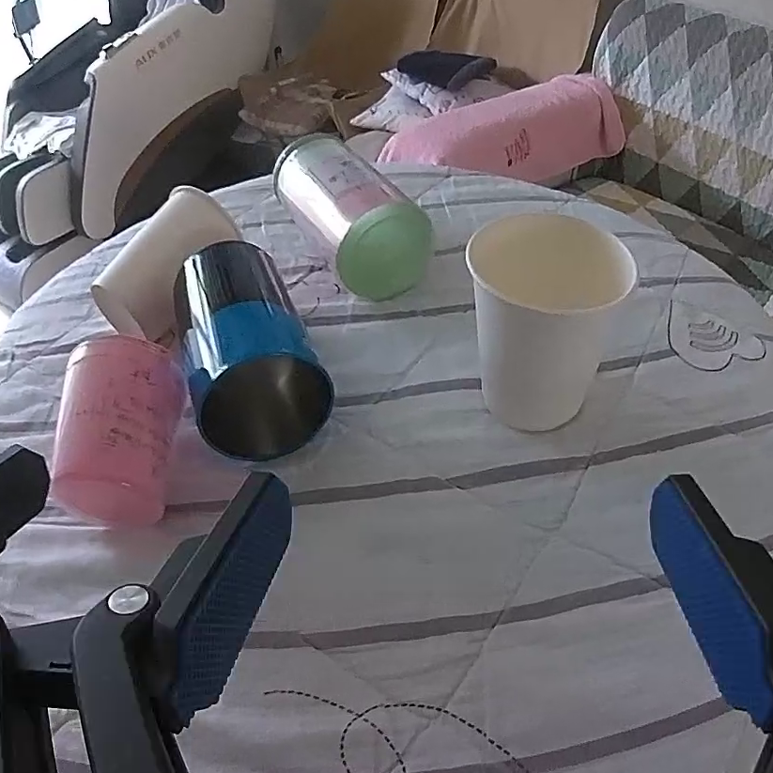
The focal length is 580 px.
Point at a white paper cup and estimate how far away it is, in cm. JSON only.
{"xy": [548, 277], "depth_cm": 25.2}
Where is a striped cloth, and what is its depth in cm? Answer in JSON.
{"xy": [470, 701], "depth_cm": 17.6}
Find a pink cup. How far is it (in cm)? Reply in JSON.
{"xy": [126, 387], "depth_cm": 21.5}
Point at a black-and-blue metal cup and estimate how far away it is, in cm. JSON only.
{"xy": [255, 378], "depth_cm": 23.5}
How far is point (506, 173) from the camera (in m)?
1.076
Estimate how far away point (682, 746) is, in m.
0.157
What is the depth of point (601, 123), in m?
1.228
